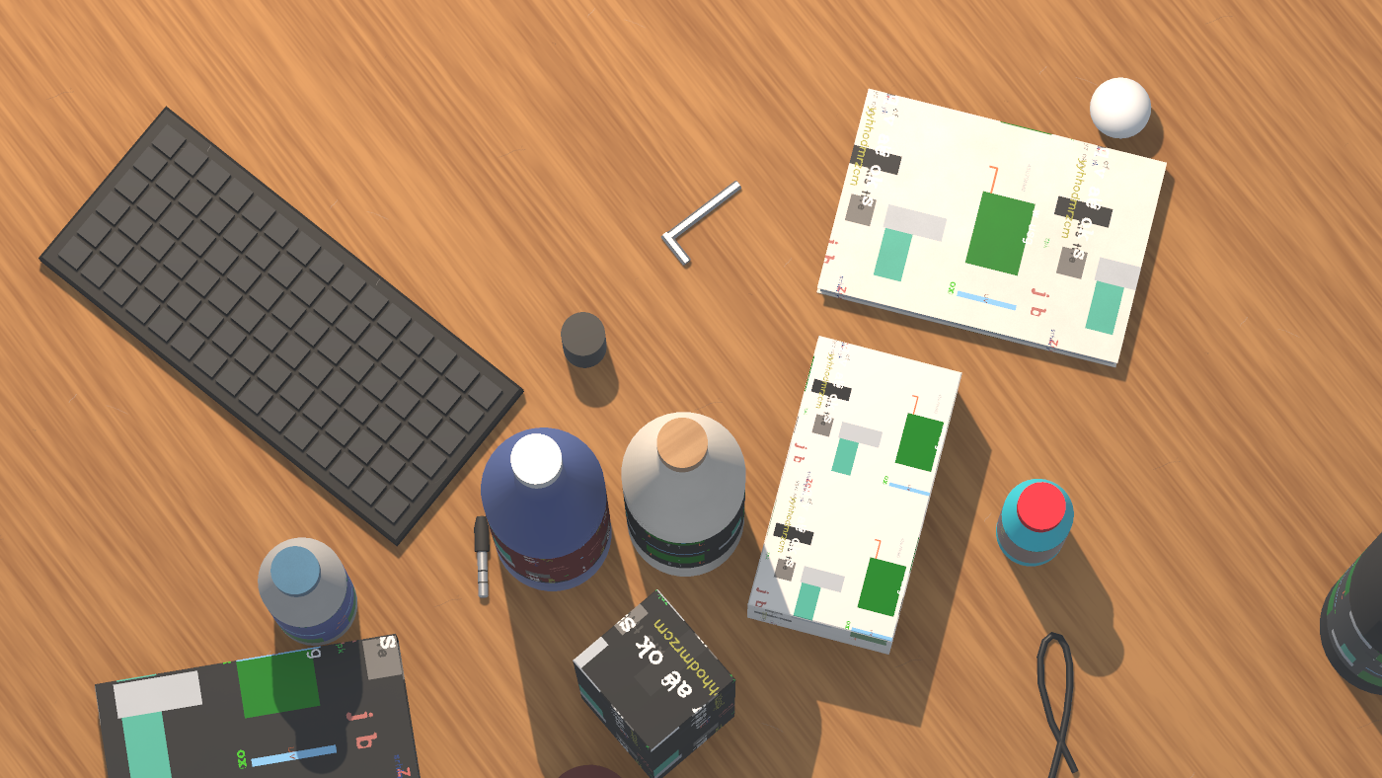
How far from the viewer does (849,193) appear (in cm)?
324.1

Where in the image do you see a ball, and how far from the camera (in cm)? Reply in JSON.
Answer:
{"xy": [1120, 108], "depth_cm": 322.7}

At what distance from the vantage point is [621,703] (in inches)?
117.90

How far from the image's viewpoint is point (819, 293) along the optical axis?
10.651 ft

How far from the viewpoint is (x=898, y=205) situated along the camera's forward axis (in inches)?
127.55

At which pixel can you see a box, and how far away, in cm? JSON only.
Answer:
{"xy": [853, 495], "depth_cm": 315.7}

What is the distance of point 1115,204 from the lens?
3239mm

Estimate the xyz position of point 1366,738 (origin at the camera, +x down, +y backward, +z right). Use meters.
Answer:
(0.224, -3.194, 0.433)

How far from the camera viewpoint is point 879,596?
3.146 metres

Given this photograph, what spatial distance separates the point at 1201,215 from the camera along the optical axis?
325.4 centimetres

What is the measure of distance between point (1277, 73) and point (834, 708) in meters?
0.510

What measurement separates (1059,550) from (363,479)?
0.450 metres

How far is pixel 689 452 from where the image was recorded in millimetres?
2924

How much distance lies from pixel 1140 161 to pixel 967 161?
112 mm

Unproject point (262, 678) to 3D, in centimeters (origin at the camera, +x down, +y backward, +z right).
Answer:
(18.5, -317.6, -27.3)

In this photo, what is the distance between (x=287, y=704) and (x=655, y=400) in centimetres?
31.0
